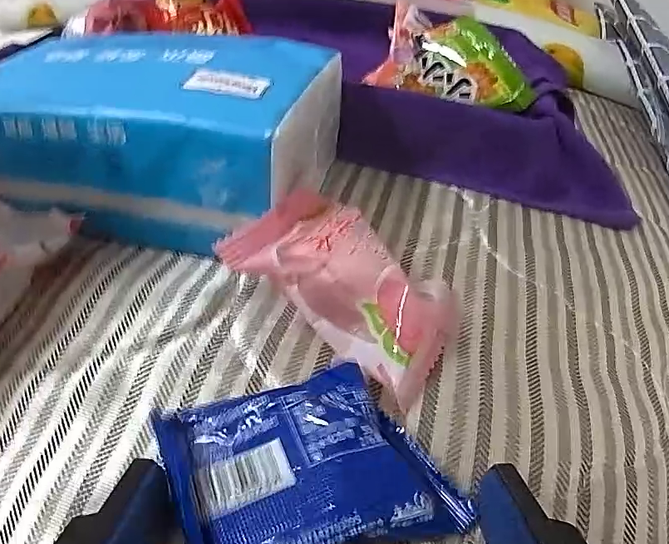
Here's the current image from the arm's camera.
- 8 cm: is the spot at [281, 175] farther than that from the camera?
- yes
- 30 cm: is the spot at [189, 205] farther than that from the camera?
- no
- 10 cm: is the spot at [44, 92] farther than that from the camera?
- yes
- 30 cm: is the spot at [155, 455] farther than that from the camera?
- no
